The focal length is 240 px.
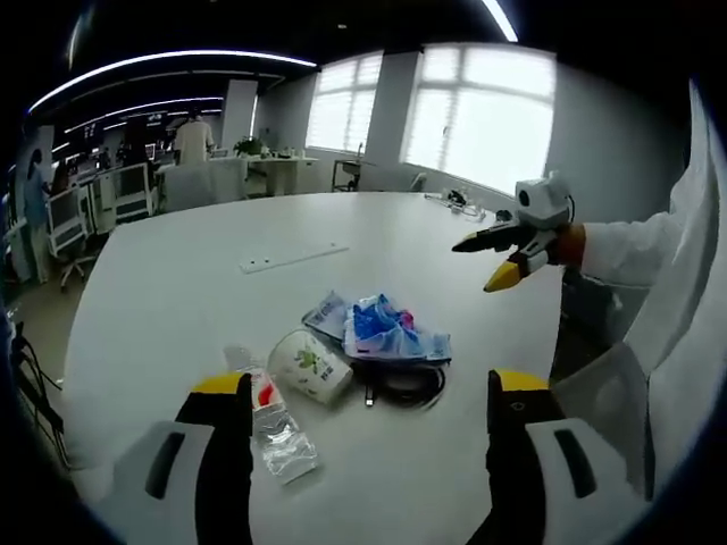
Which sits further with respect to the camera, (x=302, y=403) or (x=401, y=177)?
(x=401, y=177)

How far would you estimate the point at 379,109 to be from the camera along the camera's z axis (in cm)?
282.5

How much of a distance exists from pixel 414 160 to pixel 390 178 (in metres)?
0.425

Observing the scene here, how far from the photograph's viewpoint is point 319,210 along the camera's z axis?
0.926m

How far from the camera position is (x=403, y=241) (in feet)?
2.535

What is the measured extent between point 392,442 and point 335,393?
0.289 feet

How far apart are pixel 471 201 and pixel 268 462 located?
206.0cm

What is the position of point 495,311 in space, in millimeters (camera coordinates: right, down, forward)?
(288, 95, 491)

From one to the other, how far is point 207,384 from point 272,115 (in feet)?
22.430

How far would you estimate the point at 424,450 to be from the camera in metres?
0.211

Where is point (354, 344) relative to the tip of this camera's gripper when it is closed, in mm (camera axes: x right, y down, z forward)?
(-16, 37, 149)

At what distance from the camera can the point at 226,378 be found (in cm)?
8.4

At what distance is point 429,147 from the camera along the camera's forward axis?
8.403 feet

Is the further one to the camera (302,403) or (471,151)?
(471,151)

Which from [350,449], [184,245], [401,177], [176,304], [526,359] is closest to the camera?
[350,449]

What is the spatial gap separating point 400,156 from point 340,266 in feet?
9.014

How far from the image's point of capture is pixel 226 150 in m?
3.205

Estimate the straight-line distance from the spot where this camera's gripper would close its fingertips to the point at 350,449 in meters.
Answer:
0.165

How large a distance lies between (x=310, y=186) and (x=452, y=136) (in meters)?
2.209

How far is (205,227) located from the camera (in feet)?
2.049

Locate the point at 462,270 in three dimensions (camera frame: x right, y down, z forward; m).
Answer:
(0.266, 0.002, 0.654)

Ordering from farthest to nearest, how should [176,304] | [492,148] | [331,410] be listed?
1. [492,148]
2. [176,304]
3. [331,410]

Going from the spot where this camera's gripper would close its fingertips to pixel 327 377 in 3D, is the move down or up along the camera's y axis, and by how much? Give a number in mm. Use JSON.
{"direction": "down", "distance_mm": 63}

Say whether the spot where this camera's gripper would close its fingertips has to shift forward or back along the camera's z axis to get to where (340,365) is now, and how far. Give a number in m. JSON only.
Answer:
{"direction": "forward", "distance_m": 0.127}

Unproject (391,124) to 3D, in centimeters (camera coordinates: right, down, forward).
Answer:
(28.2, -195.6, 278.4)

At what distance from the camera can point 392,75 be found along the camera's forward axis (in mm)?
2499

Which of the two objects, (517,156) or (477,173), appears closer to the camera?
(517,156)
